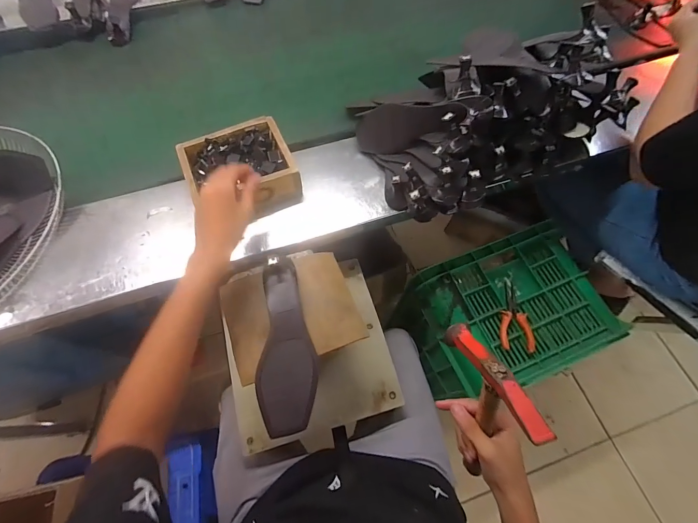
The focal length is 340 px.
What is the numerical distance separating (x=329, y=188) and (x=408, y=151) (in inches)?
6.26

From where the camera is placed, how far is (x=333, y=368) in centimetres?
60.8

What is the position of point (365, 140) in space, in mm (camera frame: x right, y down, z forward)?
(30, -232, 637)

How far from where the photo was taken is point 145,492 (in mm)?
301

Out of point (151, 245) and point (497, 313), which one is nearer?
point (151, 245)

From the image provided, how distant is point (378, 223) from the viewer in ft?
2.102

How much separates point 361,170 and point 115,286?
46.7 centimetres

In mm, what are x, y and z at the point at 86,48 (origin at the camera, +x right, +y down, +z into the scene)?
(-638, -519, 790)

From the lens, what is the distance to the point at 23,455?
114.5 centimetres

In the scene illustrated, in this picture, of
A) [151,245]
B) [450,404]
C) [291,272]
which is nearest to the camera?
[450,404]

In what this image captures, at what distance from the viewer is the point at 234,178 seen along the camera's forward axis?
1.454 ft

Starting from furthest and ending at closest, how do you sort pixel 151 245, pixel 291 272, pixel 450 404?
1. pixel 151 245
2. pixel 291 272
3. pixel 450 404

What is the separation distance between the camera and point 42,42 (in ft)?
2.577

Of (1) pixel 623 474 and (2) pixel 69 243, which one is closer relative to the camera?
(2) pixel 69 243

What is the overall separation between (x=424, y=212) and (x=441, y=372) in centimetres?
51.9

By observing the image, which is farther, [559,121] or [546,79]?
[559,121]

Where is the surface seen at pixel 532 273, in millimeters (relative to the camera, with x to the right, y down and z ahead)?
(430, 26, 808)

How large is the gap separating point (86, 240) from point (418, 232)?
4.061ft

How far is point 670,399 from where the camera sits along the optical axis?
129.9 cm

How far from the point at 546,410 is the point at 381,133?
1.168m

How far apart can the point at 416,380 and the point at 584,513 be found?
3.070ft

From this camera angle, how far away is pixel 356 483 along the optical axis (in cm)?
45.7

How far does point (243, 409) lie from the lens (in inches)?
22.92
